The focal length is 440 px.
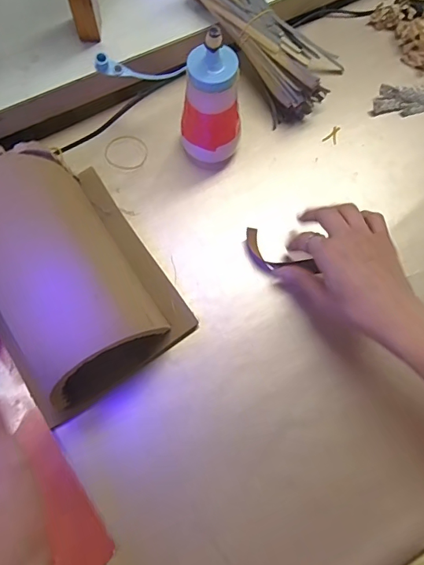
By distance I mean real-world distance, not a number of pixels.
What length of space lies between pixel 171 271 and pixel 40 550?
24.7 cm

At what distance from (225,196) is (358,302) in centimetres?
18.7

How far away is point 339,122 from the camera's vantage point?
1.656 ft

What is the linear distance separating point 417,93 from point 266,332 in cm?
32.8

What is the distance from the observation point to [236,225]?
18.34 inches

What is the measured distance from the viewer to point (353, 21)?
547 mm

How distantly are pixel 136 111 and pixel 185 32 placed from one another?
10.9cm

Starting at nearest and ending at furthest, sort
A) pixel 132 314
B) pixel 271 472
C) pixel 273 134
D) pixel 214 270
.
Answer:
1. pixel 132 314
2. pixel 271 472
3. pixel 214 270
4. pixel 273 134

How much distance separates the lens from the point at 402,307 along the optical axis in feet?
1.159

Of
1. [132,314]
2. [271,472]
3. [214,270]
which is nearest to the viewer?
[132,314]

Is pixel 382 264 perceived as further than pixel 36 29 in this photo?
No

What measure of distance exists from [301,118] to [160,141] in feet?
0.549

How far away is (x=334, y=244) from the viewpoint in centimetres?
36.6

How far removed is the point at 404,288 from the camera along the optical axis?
14.41 inches

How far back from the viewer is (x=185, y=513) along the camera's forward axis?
398mm

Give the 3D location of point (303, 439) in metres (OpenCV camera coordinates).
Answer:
(0.082, 0.140, 0.417)

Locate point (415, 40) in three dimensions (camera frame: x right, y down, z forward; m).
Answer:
(0.247, -0.293, 0.515)

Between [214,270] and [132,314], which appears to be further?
[214,270]

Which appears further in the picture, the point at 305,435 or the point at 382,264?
the point at 305,435

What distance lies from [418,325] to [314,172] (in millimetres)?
215

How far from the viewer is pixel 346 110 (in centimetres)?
51.0

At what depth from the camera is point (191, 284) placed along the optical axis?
0.448m

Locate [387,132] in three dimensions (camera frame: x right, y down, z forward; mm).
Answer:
(204, -175, 503)
